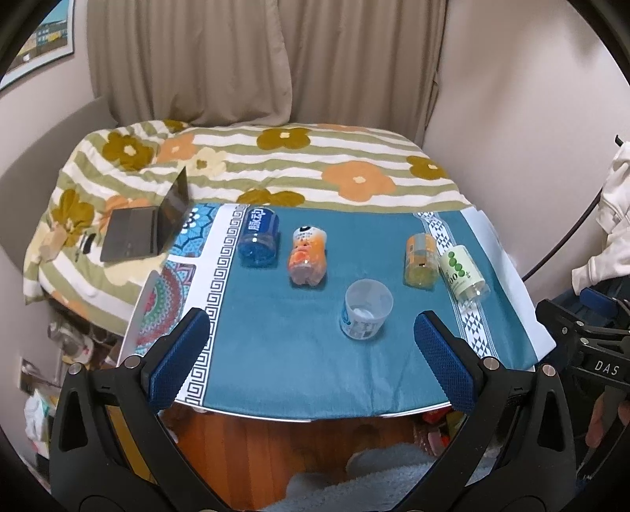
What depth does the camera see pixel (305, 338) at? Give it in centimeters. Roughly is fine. The distance between the lens and pixel (305, 338) is 32 cm.
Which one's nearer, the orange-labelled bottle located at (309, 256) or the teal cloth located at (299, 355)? Of the orange-labelled bottle located at (309, 256) and the teal cloth located at (299, 355), nearest the camera position is the teal cloth.
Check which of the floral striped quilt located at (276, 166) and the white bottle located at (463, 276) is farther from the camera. Ranking the floral striped quilt located at (276, 166) and the white bottle located at (463, 276) by depth, the farther comes out as the floral striped quilt.
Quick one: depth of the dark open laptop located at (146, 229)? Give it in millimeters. The dark open laptop located at (146, 229) appears at a camera distance of 693 mm.
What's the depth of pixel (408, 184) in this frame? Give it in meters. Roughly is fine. From the viewpoint of this photo, pixel (408, 184) is 0.92 m away.
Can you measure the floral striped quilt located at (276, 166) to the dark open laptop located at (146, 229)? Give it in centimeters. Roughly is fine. The segment joining the floral striped quilt located at (276, 166) and the dark open laptop located at (146, 229) has a length of 56 cm.
